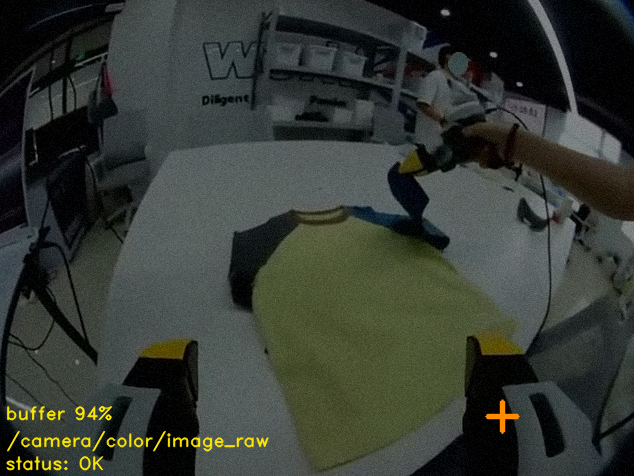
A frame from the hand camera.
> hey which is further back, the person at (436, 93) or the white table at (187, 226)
The person is more distant.
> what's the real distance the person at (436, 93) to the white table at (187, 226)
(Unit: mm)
About 1772 mm, straight-line.
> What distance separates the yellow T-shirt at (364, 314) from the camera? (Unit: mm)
The camera is 294 mm from the yellow T-shirt at (364, 314).
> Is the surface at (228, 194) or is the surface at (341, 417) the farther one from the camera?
The surface at (228, 194), by depth.
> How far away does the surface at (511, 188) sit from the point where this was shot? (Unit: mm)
Roughly 1107 mm from the viewpoint.
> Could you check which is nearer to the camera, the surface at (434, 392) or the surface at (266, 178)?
Pretty sure it's the surface at (434, 392).
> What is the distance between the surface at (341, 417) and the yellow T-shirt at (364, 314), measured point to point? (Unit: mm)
141 mm or so.
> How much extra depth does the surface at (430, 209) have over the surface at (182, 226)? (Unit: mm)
Around 193 mm, I think.
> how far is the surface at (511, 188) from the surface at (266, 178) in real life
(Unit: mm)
Best guess: 1484 mm.
